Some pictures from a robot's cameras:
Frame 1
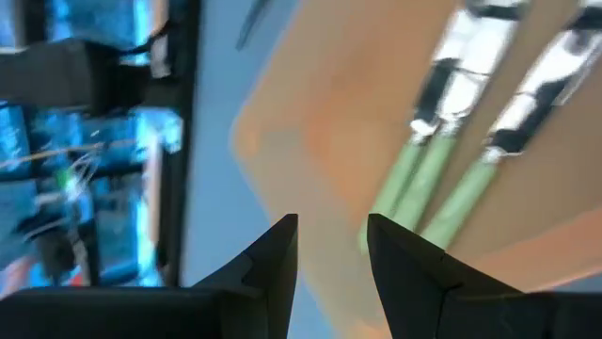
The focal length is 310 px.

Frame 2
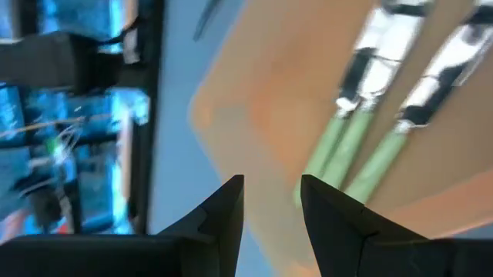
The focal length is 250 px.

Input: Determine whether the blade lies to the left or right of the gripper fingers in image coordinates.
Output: Right
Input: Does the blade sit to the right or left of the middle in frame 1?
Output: Right
